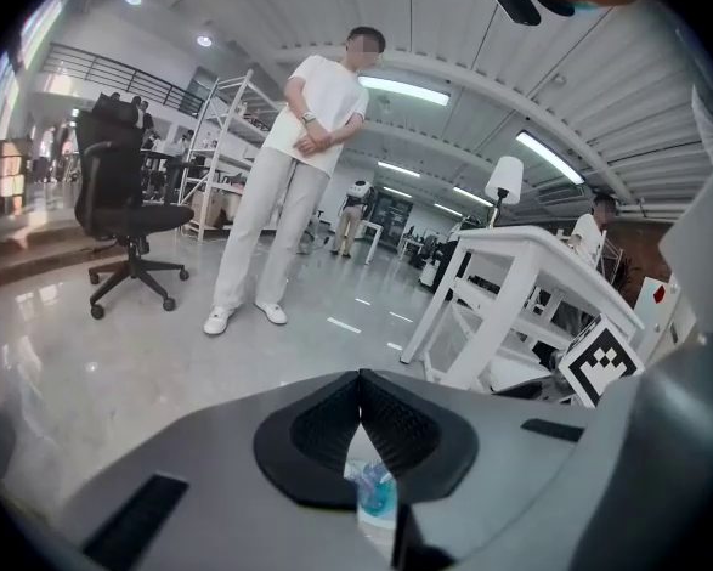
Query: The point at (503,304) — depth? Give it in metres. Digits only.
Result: 0.37
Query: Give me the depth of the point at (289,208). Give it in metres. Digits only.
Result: 0.85
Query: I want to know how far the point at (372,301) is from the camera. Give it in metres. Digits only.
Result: 1.65
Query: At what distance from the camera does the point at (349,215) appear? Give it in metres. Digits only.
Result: 3.05
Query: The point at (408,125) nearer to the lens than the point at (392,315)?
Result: No
